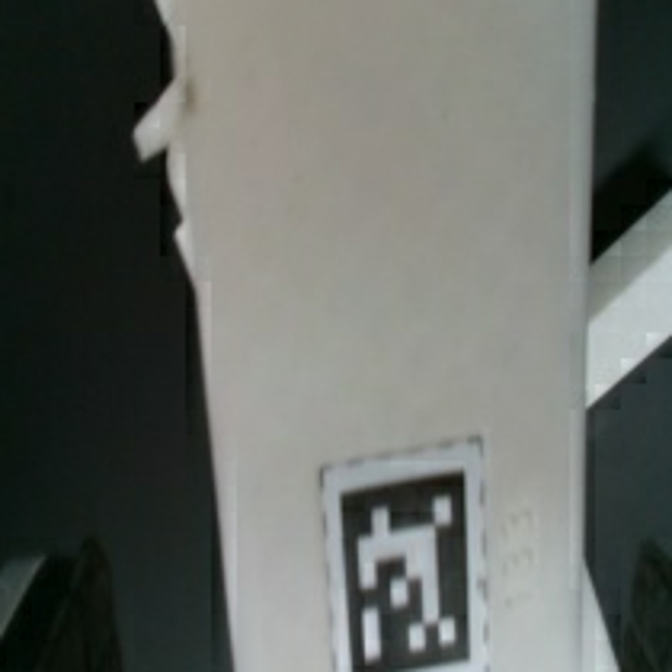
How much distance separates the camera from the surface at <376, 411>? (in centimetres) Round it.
8 cm
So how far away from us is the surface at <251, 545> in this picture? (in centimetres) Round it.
8 cm
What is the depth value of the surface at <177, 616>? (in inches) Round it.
11 in
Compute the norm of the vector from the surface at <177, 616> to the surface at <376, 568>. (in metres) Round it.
0.24 m
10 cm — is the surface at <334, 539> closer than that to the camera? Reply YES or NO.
YES
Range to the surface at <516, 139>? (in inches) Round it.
3 in
